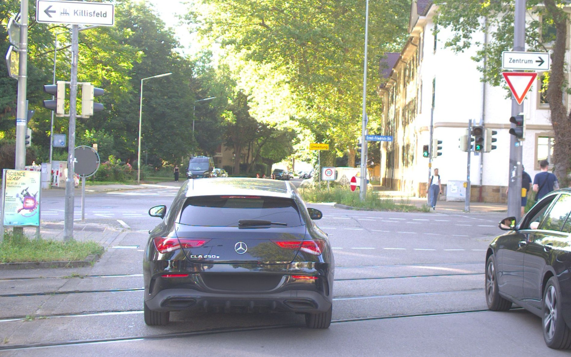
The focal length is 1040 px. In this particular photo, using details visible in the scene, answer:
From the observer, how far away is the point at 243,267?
8785 mm

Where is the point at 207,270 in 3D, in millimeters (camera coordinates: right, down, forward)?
(-662, 778, 8828)

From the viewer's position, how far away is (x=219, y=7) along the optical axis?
62815mm

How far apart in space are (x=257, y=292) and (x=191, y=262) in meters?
0.61

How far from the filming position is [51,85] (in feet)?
182

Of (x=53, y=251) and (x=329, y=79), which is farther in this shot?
(x=329, y=79)

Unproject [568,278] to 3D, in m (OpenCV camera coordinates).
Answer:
(2.46, 0.87, 9.03)

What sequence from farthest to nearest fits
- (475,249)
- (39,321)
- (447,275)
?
(475,249), (447,275), (39,321)

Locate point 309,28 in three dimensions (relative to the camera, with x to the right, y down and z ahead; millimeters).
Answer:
(1276, -7907, 54822)

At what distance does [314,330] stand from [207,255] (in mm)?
1457

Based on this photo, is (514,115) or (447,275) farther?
(514,115)

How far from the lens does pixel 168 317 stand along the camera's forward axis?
9.13m

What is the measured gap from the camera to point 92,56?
190 ft

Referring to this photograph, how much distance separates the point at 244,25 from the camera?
59.9 meters

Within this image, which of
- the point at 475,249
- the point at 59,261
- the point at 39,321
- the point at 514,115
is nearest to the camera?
the point at 39,321

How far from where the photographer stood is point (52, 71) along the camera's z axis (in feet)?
185

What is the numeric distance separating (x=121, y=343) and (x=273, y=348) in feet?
4.53

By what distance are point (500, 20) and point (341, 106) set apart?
17808 millimetres

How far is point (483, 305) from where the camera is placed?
12307mm

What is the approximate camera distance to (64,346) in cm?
883

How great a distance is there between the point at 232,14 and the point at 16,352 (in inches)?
2141

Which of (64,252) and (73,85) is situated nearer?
(64,252)

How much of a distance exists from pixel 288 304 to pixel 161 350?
3.72 feet
